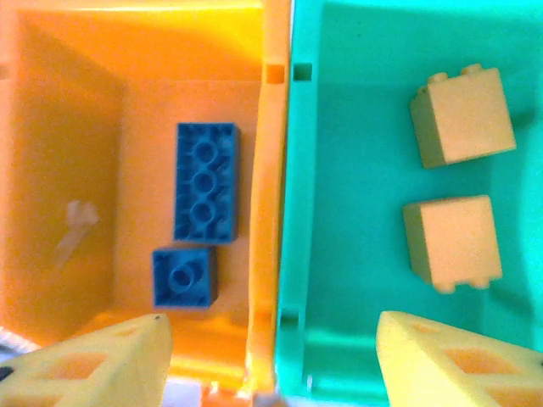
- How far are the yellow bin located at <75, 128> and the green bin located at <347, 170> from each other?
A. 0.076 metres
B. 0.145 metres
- B. 0.145 metres
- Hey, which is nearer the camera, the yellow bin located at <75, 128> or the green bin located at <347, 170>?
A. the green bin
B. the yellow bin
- B. the yellow bin
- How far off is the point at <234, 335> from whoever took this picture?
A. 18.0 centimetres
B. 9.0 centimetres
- A. 18.0 centimetres
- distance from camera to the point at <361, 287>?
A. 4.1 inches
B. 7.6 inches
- B. 7.6 inches
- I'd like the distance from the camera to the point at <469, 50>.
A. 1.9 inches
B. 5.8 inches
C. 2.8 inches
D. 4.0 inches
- B. 5.8 inches
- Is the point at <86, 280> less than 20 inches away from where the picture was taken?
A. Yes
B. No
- A. Yes
